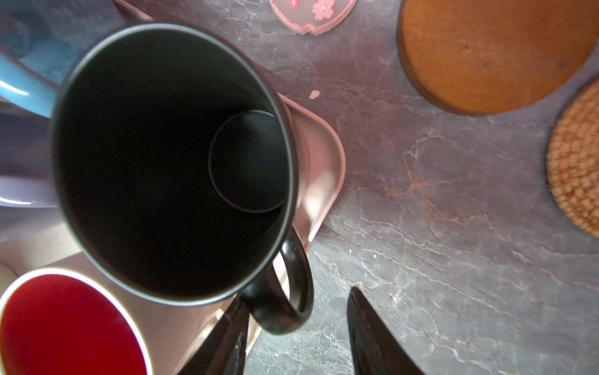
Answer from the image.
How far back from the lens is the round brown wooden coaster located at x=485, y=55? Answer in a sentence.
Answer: The depth of the round brown wooden coaster located at x=485, y=55 is 12.8 centimeters.
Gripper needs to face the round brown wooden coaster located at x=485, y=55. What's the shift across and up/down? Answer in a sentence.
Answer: Depth aside, aligning with the round brown wooden coaster located at x=485, y=55 needs a move of 11.4 centimeters right and 9.6 centimeters up.
